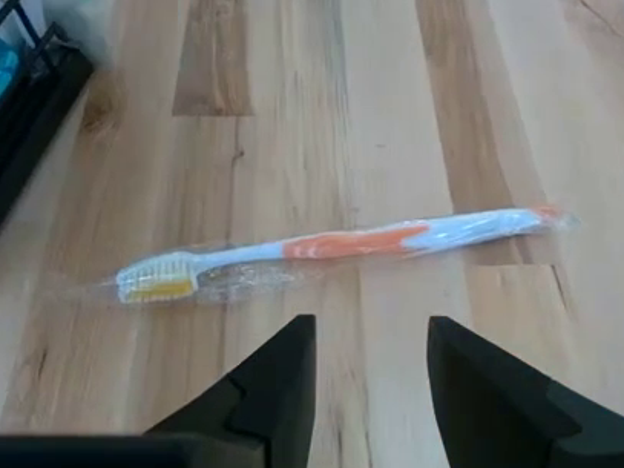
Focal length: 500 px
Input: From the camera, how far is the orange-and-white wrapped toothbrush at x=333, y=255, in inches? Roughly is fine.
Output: 8 inches.
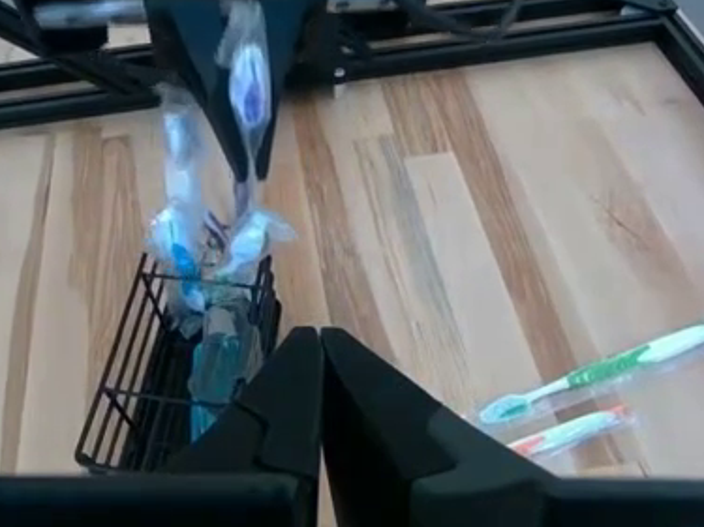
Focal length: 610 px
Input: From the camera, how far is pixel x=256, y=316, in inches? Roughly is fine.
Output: 14 inches.
